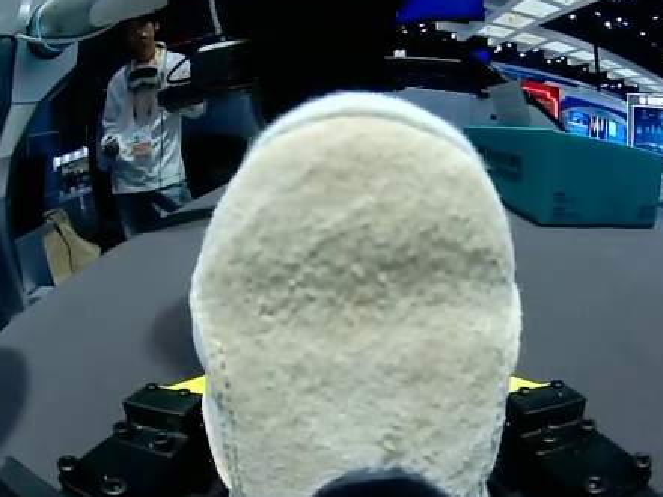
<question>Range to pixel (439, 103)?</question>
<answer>2372 millimetres from the camera.</answer>
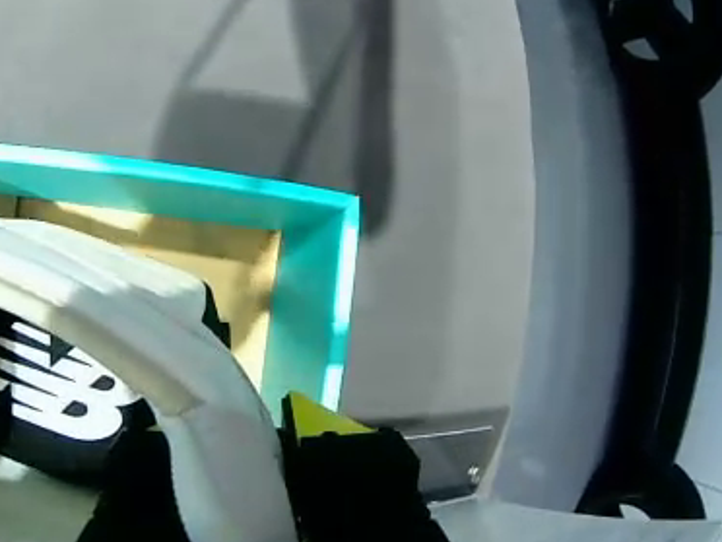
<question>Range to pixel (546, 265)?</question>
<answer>1552 millimetres from the camera.</answer>
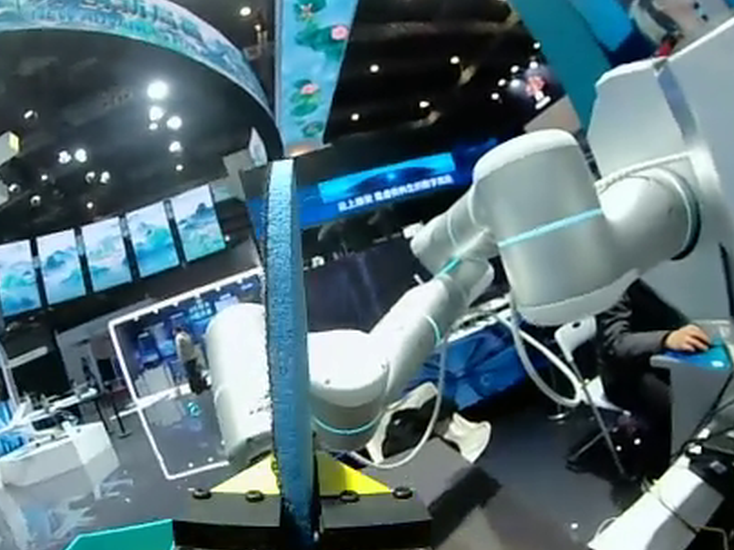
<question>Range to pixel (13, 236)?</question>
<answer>4557 millimetres from the camera.</answer>
